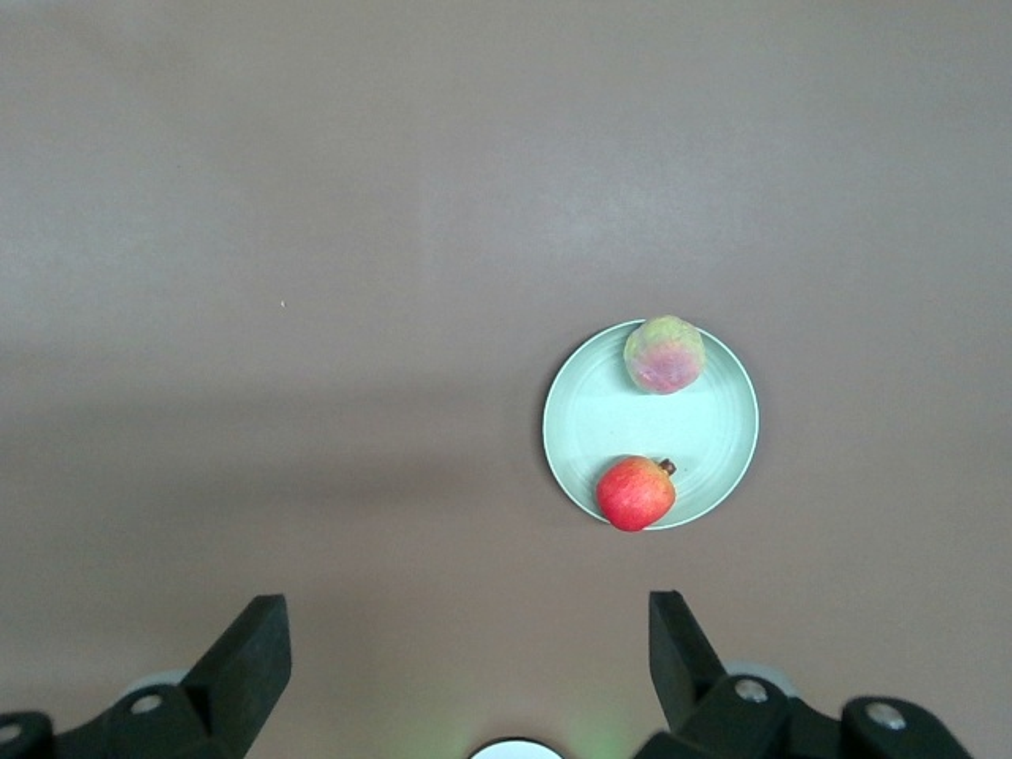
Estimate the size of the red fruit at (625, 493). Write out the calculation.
True size: about 7.9 cm
Edge pixels: (596, 493), (675, 493)
Size in pixels = 675 - 596 = 79 px
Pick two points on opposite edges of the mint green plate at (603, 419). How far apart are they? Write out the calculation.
True size: about 22.6 cm
Edge pixels: (544, 408), (757, 442)
Size in pixels = sqrt((757 - 544)^2 + (442 - 408)^2) = 216 px
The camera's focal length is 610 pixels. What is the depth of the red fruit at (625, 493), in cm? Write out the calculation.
Depth = focal length * true size / size in pixels = 610 * 7.9 / 79 = 61.0 cm
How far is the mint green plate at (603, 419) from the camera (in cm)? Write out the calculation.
Depth = focal length * true size / size in pixels = 610 * 22.6 / 216 = 63.8 cm
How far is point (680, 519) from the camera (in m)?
0.651
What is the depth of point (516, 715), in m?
0.708
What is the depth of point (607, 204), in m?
0.622
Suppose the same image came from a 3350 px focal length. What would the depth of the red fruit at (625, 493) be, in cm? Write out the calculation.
Depth = focal length * true size / size in pixels = 3350 * 7.9 / 79 = 335.0 cm
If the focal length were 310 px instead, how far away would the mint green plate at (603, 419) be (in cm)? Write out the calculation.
Depth = focal length * true size / size in pixels = 310 * 22.6 / 216 = 32.4 cm
